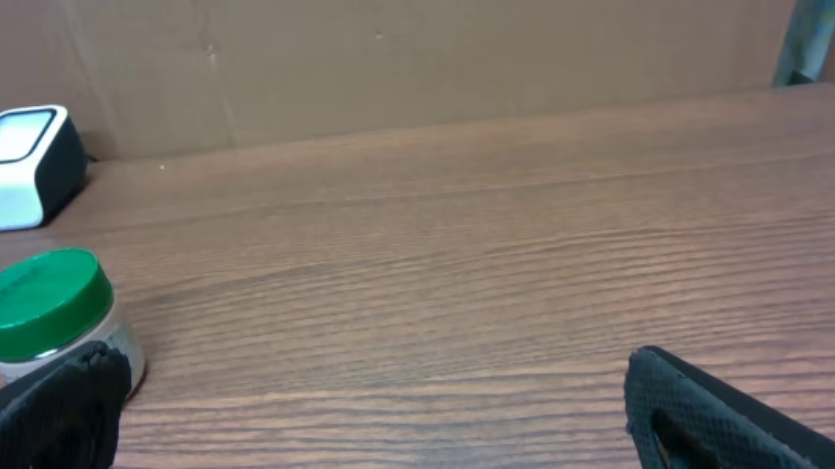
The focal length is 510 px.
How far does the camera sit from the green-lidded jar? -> That's 261 millimeters.
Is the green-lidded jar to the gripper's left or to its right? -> Should be left.
